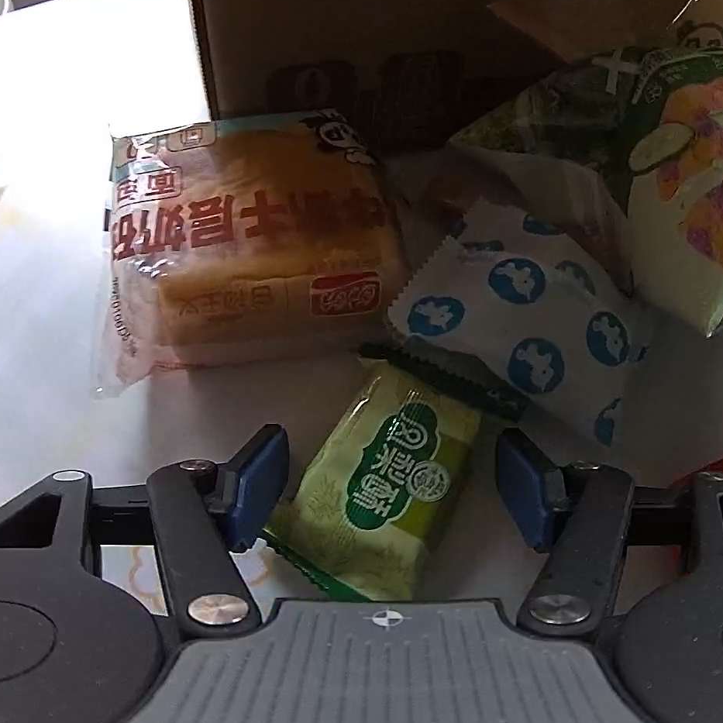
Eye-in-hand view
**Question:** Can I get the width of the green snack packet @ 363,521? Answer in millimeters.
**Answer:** Just about 38 mm.

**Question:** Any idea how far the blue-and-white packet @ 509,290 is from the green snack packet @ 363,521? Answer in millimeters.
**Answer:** Estimated: 75 mm.

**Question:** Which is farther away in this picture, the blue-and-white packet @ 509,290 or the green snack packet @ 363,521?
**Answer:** Looks like the blue-and-white packet.

